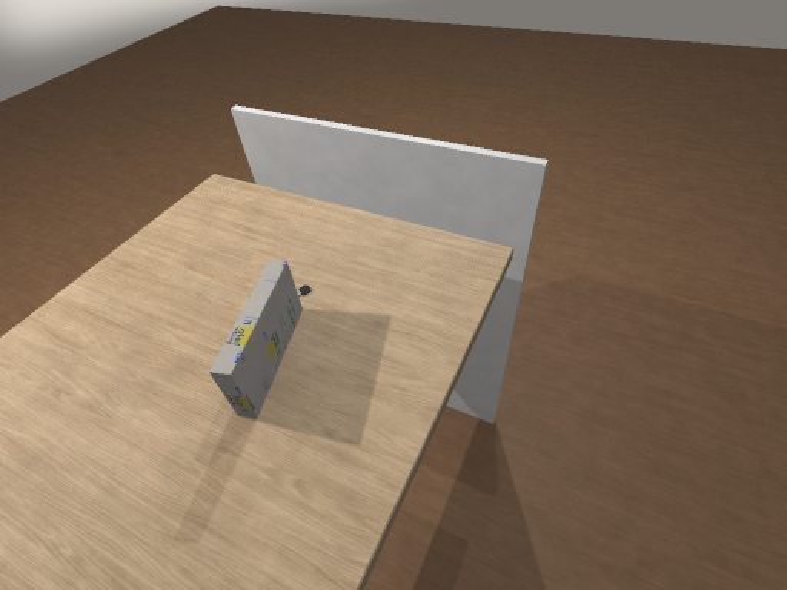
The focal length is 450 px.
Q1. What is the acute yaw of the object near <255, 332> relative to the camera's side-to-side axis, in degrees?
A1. 80 deg.

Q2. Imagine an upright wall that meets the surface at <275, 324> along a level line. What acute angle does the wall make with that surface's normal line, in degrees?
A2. 90 deg.

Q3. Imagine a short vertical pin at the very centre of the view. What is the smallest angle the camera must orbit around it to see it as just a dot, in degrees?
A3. 43 deg.

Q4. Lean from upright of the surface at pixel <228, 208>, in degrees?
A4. 90 deg.

